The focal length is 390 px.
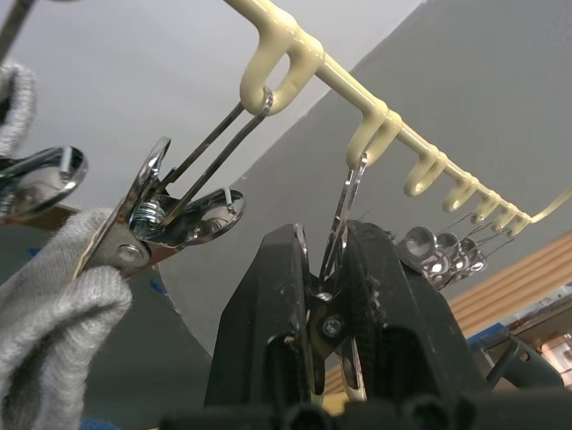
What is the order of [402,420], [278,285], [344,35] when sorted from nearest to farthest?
[402,420], [278,285], [344,35]

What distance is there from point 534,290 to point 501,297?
0.116 feet

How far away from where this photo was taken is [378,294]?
0.224ft

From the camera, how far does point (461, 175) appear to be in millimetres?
173

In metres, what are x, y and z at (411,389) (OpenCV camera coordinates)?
(0.021, 0.029, 0.064)

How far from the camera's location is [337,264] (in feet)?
0.303

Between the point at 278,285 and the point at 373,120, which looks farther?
the point at 373,120

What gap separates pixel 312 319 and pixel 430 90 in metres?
0.801

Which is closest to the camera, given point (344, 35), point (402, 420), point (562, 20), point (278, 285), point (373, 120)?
point (402, 420)

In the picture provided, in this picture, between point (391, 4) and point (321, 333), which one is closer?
point (321, 333)

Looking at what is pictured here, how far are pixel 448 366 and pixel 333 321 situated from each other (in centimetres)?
3.2

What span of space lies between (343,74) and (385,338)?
0.071 m

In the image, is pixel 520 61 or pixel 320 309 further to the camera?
pixel 520 61

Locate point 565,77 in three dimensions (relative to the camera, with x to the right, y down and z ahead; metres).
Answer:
(0.457, -0.225, 0.618)

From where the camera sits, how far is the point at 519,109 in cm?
66.7

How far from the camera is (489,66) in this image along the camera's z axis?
0.712m

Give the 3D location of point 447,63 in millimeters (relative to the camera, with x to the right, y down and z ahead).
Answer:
(324, -305, 771)

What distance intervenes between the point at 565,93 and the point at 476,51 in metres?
0.190

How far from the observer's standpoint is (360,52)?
2.902 feet

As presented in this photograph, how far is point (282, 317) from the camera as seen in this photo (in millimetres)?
66

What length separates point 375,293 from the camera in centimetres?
6.9

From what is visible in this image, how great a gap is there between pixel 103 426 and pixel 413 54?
844mm

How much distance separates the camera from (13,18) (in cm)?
9.4
